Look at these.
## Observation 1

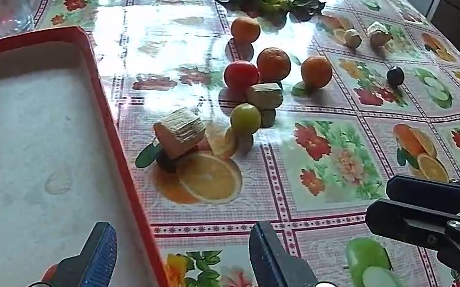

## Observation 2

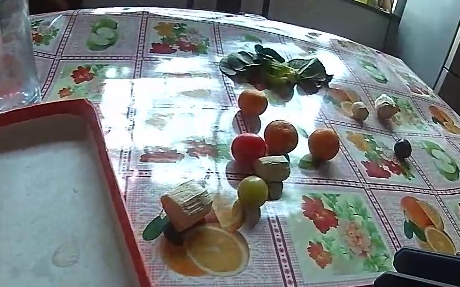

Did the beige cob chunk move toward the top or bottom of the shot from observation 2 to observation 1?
top
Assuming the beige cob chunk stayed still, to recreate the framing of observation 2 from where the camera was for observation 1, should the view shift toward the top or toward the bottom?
toward the top
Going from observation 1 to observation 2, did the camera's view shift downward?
no
